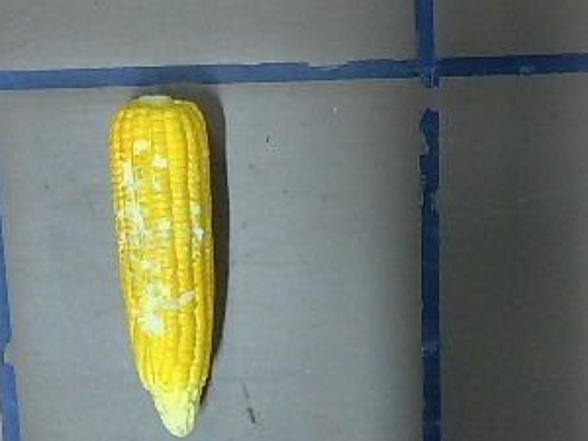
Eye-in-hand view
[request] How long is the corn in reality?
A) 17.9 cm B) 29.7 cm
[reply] A) 17.9 cm
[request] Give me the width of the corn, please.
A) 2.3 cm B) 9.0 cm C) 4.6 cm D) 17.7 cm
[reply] C) 4.6 cm
